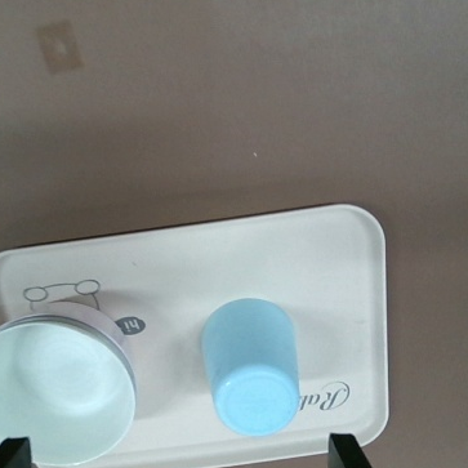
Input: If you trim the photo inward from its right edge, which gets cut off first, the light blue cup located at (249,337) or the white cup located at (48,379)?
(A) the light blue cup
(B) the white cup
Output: A
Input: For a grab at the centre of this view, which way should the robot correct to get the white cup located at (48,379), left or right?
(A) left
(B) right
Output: A
